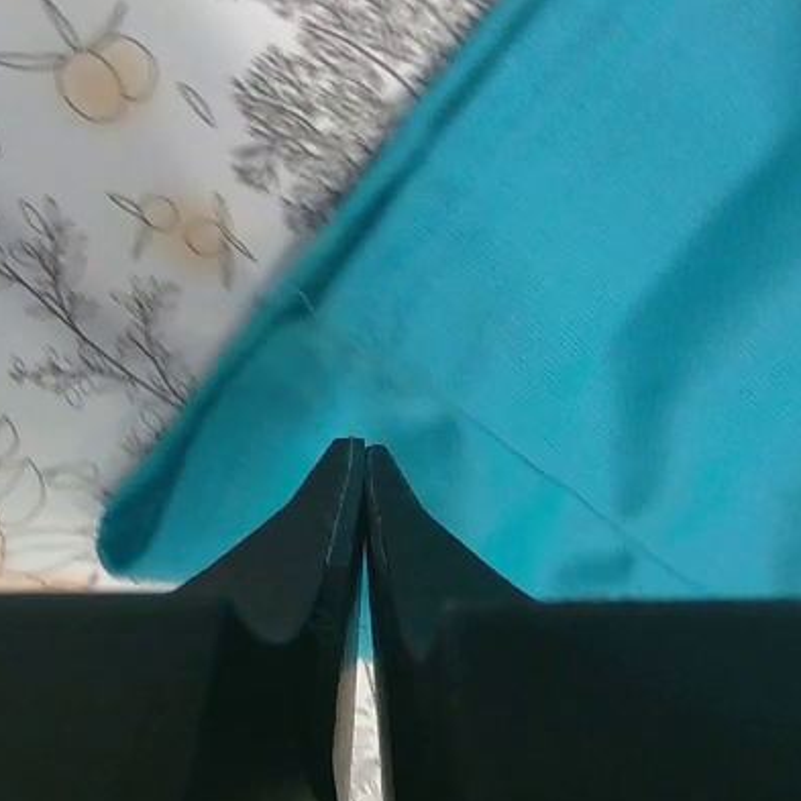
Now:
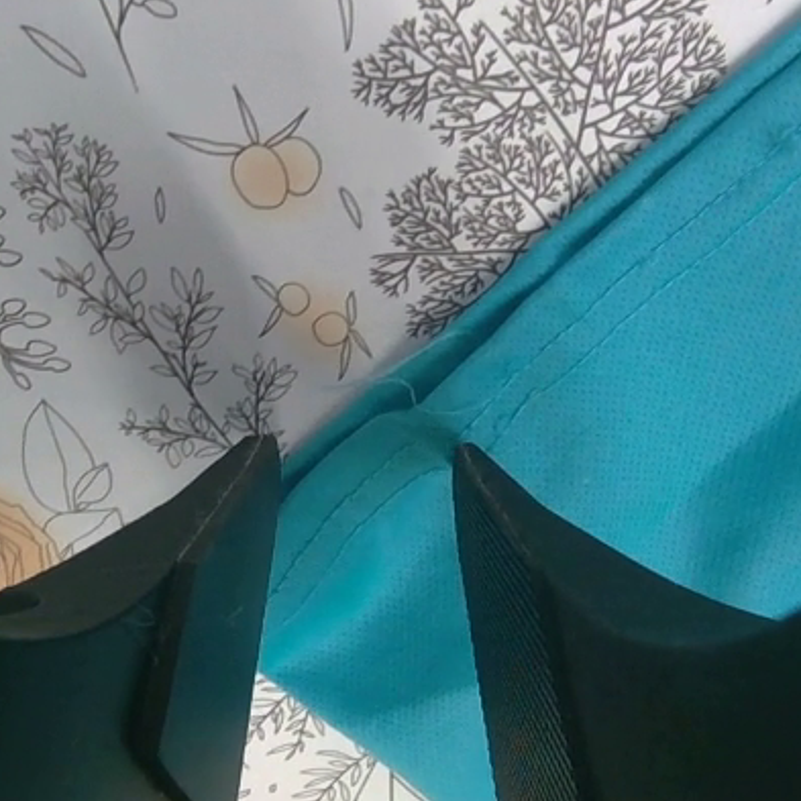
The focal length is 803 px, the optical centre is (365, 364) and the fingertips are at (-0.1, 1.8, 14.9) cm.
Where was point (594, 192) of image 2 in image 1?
[455, 51]
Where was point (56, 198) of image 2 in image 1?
out of view
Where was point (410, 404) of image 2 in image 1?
[307, 311]
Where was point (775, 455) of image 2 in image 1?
[684, 293]
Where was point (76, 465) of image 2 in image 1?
out of view
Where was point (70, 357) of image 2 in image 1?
out of view
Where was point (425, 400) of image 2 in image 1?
[321, 303]
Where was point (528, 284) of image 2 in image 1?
[404, 165]
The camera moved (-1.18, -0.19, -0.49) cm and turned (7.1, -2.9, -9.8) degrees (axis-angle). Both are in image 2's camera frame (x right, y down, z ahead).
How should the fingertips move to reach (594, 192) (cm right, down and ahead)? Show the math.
Match in image 1: (455, 51)
Lens distortion: small
Without the rotation = (455, 51) rotated by (-7.1, 2.9, 9.8) degrees = (534, 181)
Disparity in x = 534 − 594 = -60 px
Pixels from centre = 534 − 365 = 169 px
Depth = (focal length × move right − pixels from centre × move ahead) ÷ disparity = (803 × (-1.18) − 169 × (-0.49)) ÷ (-60) = (-947.54 − (-82.81)) ÷ (-60) = -864.73 ÷ (-60) = 14.4 cm
Right of the camera = (x − centre x) × depth ÷ focal length = (594 − 365) × 14.4 ÷ 803 = 4.1 cm
Down from the camera = (y − centre y) × depth ÷ focal length = (192 − 364) × 14.4 ÷ 803 = -3.1 cm
From the fingertips = (right, down, depth) − fingertips = (4.1, -3.1, 14.4) − (-0.1, 1.8, 14.9) = (4.2, -4.9, -0.5) cm
Is that point where the fingertips would close? no
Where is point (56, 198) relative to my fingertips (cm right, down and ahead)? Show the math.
Match in image 1: out of view, so can't triangulate
Depth ≈ 13.3 cm
Right of the camera = (x − centre x) × depth ÷ focal length = (56 − 365) × 13.3 ÷ 803 = -5.1 cm
Down from the camera = (y − centre y) × depth ÷ focal length = (198 − 364) × 13.3 ÷ 803 = -2.7 cm
From the fingertips = (right, down, depth) − fingertips = (-5.1, -2.7, 13.3) − (-0.1, 1.8, 14.9) = (-5.0, -4.5, -1.6) cm
Is that point where the fingertips would close? no
